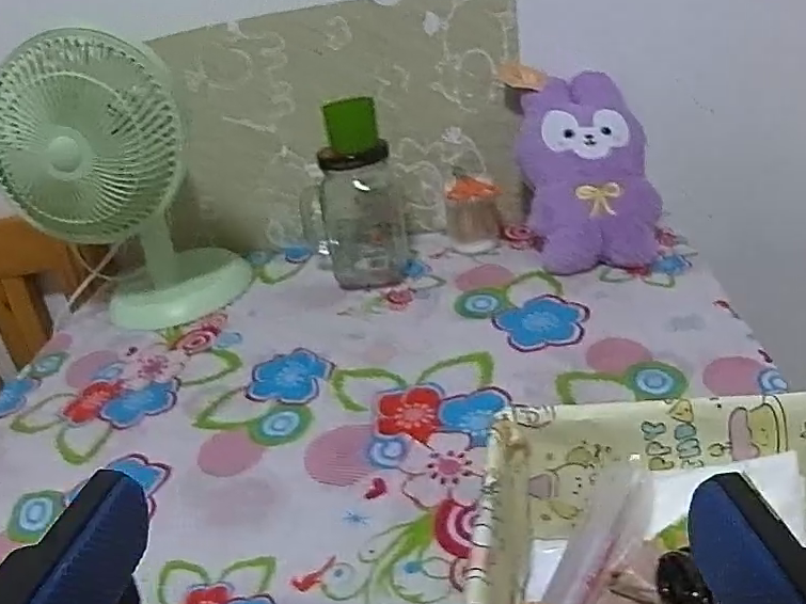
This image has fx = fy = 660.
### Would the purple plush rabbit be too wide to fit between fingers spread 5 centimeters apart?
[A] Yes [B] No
A

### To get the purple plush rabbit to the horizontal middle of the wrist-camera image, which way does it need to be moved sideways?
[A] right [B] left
B

